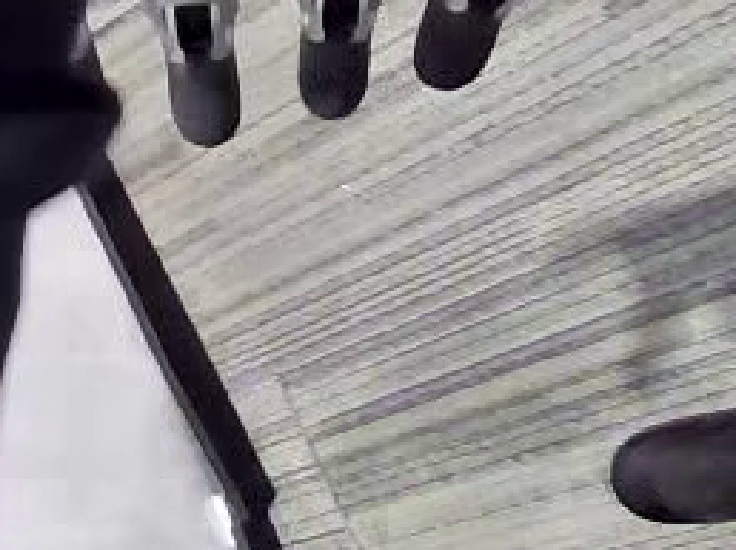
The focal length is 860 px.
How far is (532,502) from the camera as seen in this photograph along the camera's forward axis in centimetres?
67.7

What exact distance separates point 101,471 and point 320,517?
0.209m

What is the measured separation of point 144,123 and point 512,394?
0.387 meters

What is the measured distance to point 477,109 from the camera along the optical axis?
648mm

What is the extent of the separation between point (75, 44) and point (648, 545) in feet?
2.185

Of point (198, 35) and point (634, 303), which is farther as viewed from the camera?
point (634, 303)

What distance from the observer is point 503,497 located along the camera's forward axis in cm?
68.3

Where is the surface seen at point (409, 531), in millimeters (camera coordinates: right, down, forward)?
(31, 209, 715)

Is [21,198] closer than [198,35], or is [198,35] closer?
[21,198]

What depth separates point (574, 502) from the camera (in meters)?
0.665

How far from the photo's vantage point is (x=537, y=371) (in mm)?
660

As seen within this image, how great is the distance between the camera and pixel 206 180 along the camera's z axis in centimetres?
73.4

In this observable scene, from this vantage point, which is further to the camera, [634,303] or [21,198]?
[634,303]

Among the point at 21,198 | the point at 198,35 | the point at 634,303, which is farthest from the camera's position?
the point at 634,303

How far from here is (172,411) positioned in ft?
2.363

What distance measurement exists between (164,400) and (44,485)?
161 mm

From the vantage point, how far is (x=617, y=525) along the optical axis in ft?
2.157

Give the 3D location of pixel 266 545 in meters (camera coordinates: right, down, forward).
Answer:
(-0.089, 0.235, 0.743)

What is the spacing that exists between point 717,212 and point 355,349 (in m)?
0.276

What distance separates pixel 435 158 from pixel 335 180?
0.083 metres

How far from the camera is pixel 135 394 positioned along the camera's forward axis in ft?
2.261

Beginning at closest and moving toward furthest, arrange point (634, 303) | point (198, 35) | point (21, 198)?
point (21, 198) < point (198, 35) < point (634, 303)

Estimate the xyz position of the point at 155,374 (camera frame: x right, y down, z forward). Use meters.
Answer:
(-0.183, 0.086, 0.722)
